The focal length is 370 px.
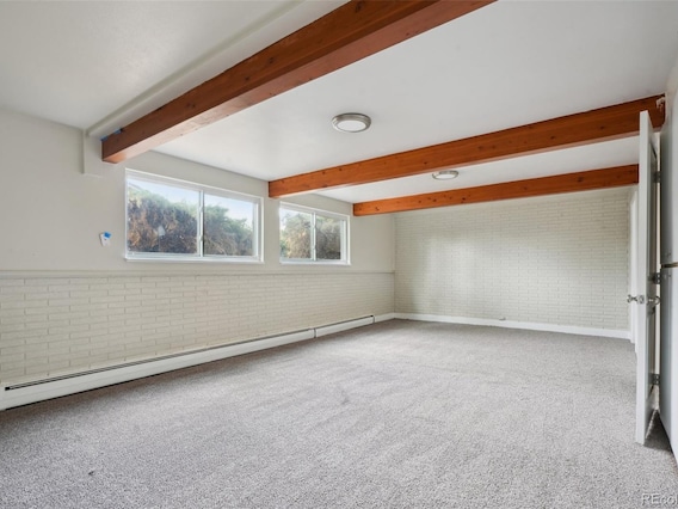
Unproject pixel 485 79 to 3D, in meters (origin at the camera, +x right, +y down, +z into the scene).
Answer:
(1.02, -1.22, 2.61)

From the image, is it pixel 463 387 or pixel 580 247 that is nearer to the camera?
pixel 463 387

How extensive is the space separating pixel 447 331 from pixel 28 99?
6448mm

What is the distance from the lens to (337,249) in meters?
7.46

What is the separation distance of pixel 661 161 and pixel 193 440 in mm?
3797

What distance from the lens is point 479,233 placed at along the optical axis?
773cm

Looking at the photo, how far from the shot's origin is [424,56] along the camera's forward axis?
2328 mm

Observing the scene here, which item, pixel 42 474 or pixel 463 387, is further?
pixel 463 387

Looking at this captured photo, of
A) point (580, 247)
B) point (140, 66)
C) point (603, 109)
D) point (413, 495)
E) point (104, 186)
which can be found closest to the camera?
point (413, 495)

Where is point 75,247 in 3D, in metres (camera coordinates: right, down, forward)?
(-2.51, -0.06, 3.52)

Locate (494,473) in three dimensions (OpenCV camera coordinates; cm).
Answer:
(86, 121, 206)

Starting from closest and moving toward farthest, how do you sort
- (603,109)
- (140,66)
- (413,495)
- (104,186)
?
(413,495) → (140,66) → (603,109) → (104,186)

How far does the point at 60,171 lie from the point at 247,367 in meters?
2.73

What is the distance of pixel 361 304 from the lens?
7698mm

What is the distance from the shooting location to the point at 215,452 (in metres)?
2.30

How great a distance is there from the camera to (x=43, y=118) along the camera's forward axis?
3.33 metres

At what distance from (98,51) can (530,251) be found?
23.5 feet

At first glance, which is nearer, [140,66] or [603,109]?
[140,66]

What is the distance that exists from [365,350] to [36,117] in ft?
14.5

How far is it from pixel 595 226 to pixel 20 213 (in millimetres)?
7937

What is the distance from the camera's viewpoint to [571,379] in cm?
385

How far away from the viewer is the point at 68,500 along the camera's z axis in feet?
6.02

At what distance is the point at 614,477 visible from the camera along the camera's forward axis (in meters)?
2.03
